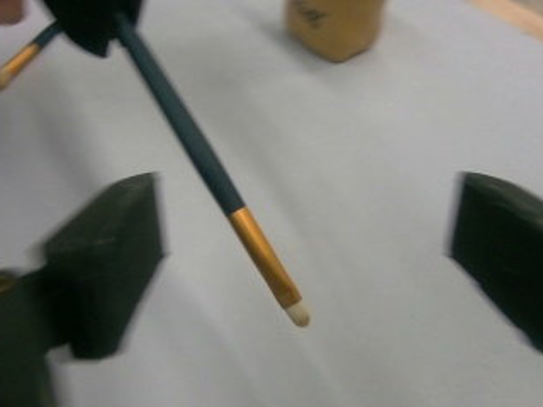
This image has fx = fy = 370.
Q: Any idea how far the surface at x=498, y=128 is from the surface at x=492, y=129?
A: 0.005 meters
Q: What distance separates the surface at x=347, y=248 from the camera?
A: 0.208 meters
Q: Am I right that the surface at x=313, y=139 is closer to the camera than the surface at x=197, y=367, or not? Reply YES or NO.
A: NO
